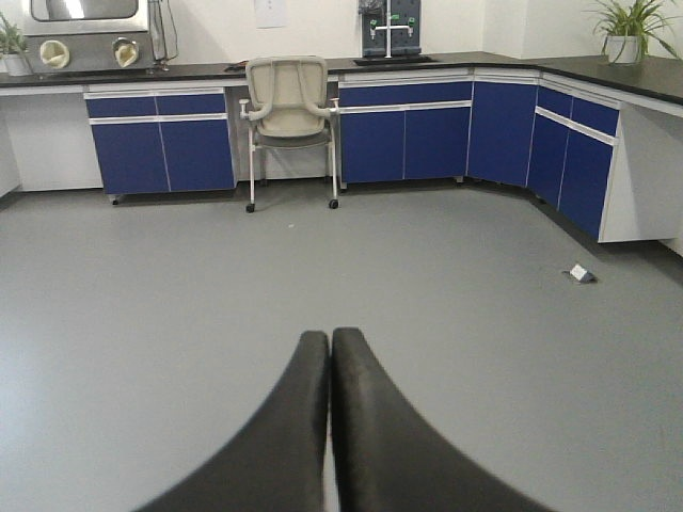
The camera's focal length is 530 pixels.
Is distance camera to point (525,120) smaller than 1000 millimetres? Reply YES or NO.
NO

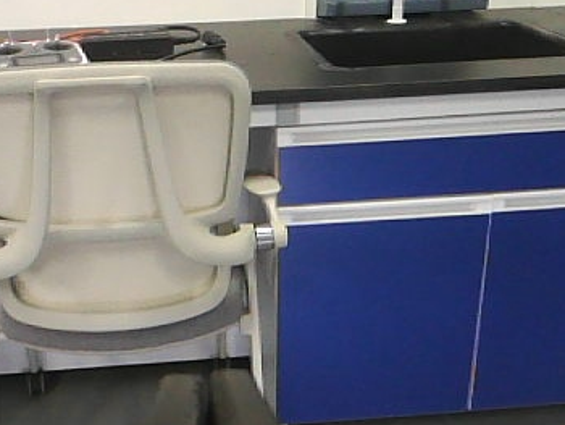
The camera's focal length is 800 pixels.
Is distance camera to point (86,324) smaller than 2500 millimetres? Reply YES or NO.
YES

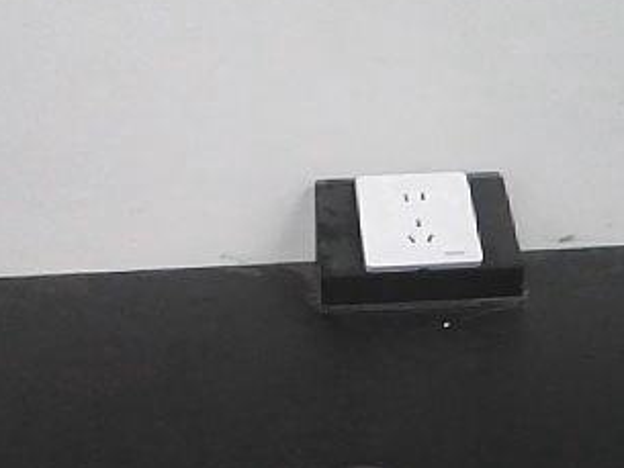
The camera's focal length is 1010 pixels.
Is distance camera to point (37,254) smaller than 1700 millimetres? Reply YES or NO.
YES

